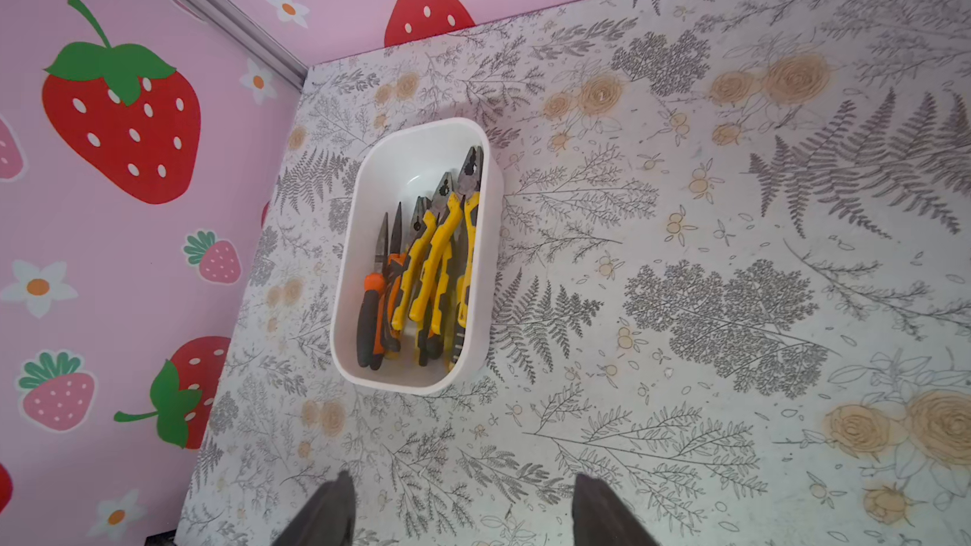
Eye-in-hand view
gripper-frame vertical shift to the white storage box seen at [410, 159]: up: 0.3 inches
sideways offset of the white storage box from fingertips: left: 2.3 inches
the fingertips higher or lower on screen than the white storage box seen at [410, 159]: lower
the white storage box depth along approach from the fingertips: 15.5 inches
